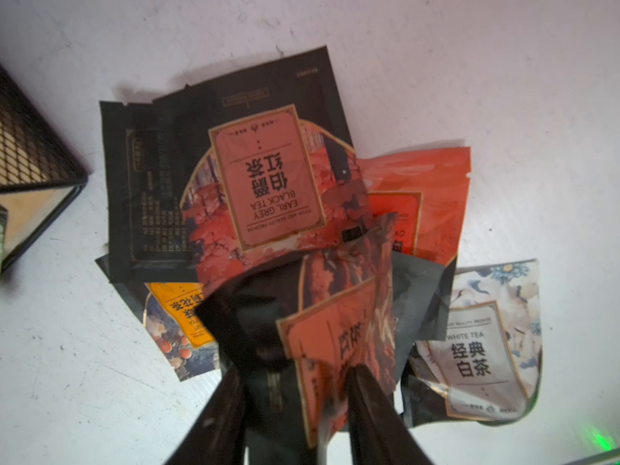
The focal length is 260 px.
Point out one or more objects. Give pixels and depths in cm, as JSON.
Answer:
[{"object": "white bag", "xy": [475, 346], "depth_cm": 14.1}, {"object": "orange bag", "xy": [181, 310], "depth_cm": 15.2}, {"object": "red tea bag", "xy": [338, 334], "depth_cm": 7.7}]

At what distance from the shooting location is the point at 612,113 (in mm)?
111

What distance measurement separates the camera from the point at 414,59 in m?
0.111

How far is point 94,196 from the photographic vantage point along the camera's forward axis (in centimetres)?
14.2

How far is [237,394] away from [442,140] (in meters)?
0.122

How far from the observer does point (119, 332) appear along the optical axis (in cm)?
16.5

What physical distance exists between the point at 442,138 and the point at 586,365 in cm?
14.1

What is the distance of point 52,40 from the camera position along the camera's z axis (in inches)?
4.80

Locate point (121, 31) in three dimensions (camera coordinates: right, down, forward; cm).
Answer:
(-8.6, -8.6, 11.8)

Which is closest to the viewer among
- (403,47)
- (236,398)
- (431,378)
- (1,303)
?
(236,398)

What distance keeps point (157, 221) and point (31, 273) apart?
11.2 cm

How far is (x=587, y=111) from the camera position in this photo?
111 millimetres

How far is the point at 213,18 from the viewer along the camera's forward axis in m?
0.114

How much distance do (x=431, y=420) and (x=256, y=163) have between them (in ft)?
0.471

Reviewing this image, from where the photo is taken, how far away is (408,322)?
0.403ft

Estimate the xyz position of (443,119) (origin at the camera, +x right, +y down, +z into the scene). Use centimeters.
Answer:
(5.9, -4.7, 11.6)

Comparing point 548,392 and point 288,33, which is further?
point 548,392
